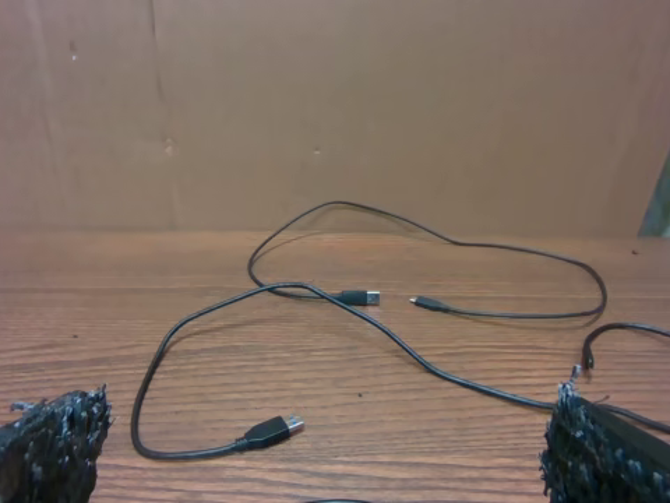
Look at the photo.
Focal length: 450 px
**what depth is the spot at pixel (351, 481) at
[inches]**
11 inches.

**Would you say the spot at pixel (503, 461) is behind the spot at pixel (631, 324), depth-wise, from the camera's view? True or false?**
False.

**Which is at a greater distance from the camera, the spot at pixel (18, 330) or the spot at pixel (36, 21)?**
The spot at pixel (36, 21).

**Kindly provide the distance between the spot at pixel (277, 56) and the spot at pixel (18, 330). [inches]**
16 inches.

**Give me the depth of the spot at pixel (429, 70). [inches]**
22 inches.

